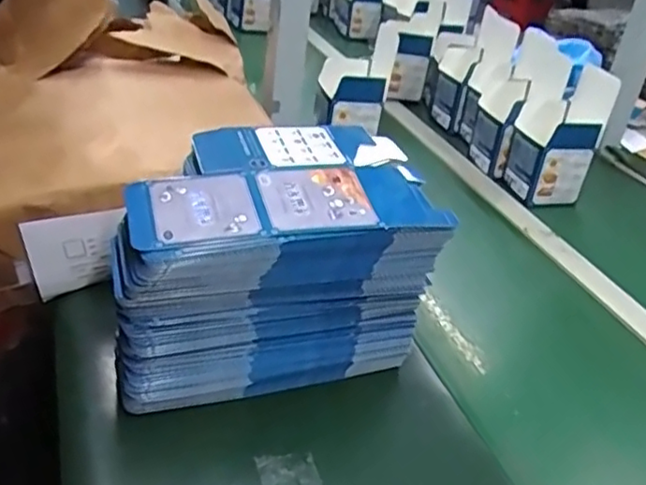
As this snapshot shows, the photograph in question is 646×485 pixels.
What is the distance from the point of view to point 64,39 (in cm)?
78.1

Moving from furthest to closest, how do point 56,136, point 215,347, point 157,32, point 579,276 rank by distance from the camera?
point 157,32 > point 579,276 > point 56,136 > point 215,347

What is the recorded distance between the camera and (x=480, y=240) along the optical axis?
96.6 centimetres

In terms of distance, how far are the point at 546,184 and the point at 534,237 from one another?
0.096 meters

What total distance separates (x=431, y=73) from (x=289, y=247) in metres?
0.735

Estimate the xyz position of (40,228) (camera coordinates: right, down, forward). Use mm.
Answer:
(-249, -12, 572)

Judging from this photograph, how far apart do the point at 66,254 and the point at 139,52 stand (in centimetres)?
39.8

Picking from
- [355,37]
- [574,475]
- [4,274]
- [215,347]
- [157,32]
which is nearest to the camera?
[215,347]

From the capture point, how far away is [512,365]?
1031mm

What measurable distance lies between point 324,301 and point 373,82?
461 millimetres

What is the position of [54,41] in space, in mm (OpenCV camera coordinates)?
(-319, -239, 771)

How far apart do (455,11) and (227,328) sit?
90.5 cm

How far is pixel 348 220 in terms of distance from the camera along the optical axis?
48.5cm

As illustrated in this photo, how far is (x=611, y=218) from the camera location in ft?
2.862

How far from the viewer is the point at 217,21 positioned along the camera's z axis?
3.191 feet

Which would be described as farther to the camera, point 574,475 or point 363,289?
point 574,475

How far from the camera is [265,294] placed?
1.586ft

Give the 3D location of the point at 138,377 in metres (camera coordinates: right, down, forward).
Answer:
(-0.138, 0.101, 0.484)

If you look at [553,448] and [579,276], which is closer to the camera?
[579,276]

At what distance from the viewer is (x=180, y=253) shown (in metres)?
0.439

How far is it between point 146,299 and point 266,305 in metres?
0.090

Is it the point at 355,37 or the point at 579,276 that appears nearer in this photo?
the point at 579,276

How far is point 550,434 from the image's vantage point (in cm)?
101.6
